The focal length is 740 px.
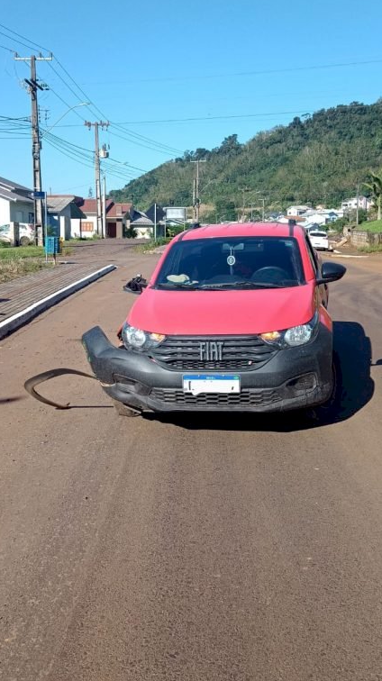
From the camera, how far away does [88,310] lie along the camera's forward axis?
1441 centimetres

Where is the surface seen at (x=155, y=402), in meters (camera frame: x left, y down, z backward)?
(0.27, 0.47, -5.69)

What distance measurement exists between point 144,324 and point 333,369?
169cm

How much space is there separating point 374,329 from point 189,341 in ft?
21.7

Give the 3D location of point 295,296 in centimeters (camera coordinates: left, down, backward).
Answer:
(-90, -37, -627)

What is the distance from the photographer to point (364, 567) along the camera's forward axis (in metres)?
3.76

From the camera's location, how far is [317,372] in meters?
5.64

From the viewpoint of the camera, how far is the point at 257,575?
3710 millimetres

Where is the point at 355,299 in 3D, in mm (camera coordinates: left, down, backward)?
(-3653, -912, -16308)

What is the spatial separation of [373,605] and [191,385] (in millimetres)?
2464

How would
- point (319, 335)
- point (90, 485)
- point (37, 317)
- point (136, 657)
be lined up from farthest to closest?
point (37, 317)
point (319, 335)
point (90, 485)
point (136, 657)

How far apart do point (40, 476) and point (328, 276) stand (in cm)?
334

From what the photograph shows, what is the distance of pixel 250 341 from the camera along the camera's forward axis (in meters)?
5.60

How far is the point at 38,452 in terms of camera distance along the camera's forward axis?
5.68 meters

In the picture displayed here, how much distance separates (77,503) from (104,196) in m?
72.1

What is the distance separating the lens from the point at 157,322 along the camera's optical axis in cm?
595

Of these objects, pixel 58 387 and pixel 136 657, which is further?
pixel 58 387

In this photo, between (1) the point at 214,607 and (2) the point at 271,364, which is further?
(2) the point at 271,364

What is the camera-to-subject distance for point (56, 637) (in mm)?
3215

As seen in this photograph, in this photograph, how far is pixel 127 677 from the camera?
2.93m

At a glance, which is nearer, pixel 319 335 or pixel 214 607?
pixel 214 607

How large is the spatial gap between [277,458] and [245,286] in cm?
188

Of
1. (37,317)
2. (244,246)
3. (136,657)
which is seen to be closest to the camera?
(136,657)
